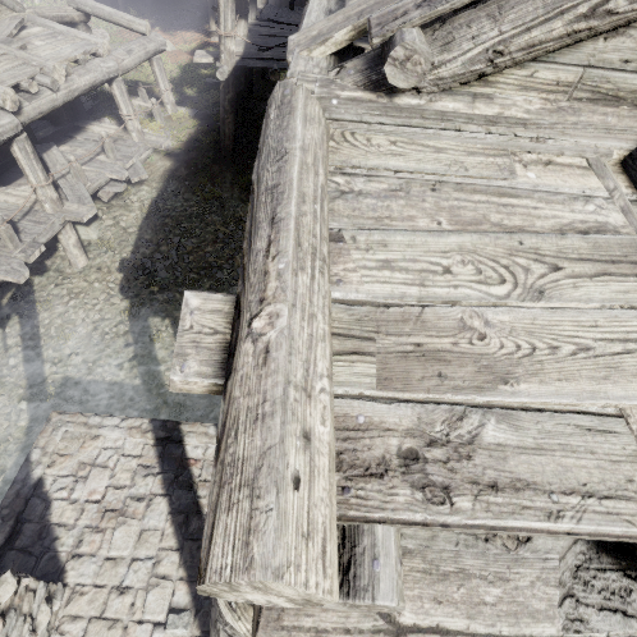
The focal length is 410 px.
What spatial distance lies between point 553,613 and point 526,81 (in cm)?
254

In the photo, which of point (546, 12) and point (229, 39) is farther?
point (229, 39)

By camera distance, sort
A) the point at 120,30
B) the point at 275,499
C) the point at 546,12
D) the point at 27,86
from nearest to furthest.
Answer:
the point at 275,499 → the point at 546,12 → the point at 27,86 → the point at 120,30

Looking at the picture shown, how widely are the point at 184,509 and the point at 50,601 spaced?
1.79 m

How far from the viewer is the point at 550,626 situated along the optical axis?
4.99 feet

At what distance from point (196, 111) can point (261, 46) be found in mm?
4786

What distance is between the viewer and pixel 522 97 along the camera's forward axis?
238cm

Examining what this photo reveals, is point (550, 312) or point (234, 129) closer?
point (550, 312)

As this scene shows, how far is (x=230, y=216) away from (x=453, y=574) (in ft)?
37.7

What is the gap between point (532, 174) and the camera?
2.36 m

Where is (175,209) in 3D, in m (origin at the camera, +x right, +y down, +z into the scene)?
(-4.26, -3.28, 11.83)

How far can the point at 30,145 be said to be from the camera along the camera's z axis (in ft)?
26.8

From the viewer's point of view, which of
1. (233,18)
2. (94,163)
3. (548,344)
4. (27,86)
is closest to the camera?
(548,344)

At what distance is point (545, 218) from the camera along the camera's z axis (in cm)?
217

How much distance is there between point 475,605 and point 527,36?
8.33ft

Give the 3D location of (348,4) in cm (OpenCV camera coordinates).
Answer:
(20, -217, 268)

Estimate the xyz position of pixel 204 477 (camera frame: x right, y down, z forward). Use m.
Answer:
(-1.81, 2.47, 6.56)

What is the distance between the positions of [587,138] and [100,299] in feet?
33.7

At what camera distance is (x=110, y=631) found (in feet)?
17.1

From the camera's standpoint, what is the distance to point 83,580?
5.50 m

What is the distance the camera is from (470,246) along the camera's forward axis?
1957 mm

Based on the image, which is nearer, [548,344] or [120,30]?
[548,344]

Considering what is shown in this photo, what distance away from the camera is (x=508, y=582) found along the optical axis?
153 centimetres
